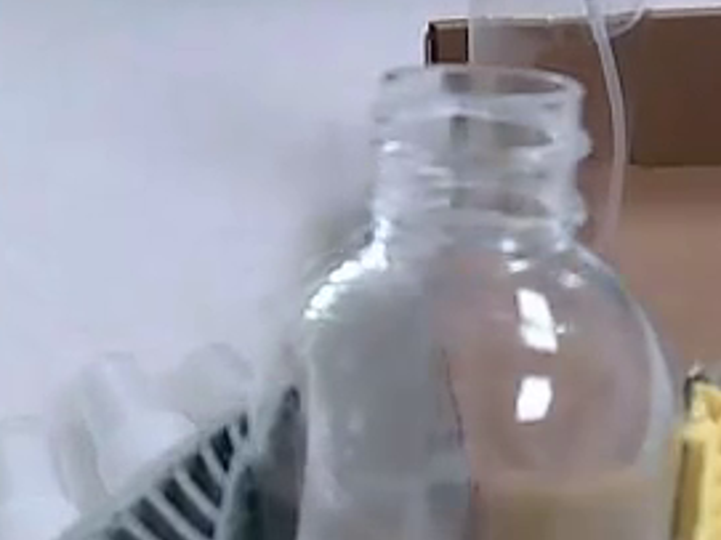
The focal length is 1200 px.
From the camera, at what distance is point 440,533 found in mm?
141

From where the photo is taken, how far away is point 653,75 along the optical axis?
1.349 feet

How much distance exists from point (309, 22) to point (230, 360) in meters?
0.178

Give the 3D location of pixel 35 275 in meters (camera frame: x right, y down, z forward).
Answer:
(-0.103, 0.001, 0.391)

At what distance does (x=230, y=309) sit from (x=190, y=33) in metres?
0.154

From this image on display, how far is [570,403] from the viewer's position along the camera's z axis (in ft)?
0.461

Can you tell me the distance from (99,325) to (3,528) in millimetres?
73

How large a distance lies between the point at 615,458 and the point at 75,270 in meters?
0.279

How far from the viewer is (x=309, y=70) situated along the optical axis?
461mm

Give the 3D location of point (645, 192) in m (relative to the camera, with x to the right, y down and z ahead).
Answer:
(0.102, -0.027, 0.425)

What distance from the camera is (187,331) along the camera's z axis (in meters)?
0.370

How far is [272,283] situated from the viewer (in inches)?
15.12

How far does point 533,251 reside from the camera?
0.146m

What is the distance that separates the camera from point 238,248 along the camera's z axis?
0.394 metres

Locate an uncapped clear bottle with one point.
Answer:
[477,381]
